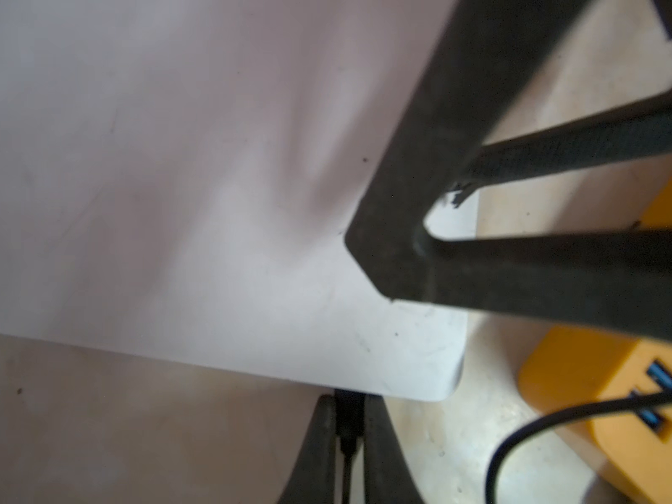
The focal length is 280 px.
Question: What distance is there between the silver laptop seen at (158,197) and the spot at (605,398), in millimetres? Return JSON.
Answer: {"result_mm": 139}

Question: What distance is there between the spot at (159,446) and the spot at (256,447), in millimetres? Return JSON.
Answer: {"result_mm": 33}

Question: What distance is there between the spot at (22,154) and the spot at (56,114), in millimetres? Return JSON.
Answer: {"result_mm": 17}

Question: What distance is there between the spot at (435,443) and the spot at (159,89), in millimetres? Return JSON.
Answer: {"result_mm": 147}

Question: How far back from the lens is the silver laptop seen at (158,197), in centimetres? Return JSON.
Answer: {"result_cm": 9}

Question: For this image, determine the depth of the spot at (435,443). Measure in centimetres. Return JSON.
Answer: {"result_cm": 10}

